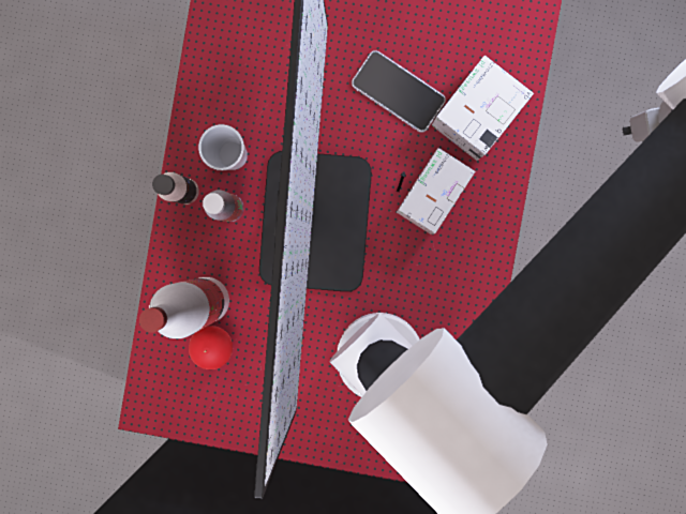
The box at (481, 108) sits 106 centimeters from the camera.
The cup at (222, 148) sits 115 centimeters from the camera.
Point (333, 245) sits 114 centimeters from the camera.
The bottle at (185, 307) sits 94 centimeters from the camera.
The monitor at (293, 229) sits 75 centimeters from the camera.
